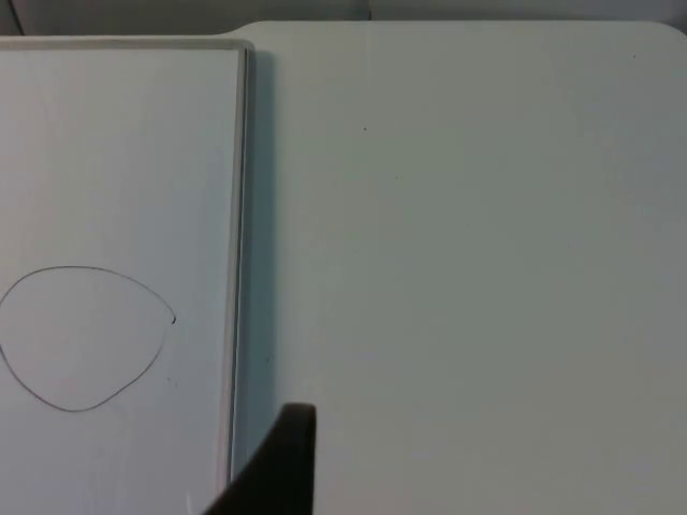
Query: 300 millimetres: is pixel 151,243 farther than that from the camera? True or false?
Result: True.
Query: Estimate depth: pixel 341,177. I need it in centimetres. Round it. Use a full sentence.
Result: The estimated depth of pixel 341,177 from the camera is 55 centimetres.
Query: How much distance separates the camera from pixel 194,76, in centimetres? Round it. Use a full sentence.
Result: Measured from the camera, pixel 194,76 is 63 centimetres away.
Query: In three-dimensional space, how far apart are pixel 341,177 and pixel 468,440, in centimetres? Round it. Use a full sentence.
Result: From pixel 341,177 to pixel 468,440 it is 25 centimetres.
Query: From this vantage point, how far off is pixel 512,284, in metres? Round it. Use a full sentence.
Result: From the viewpoint of this photo, pixel 512,284 is 0.48 metres away.
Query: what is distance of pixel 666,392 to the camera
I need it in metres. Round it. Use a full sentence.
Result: Pixel 666,392 sits 0.43 metres from the camera.
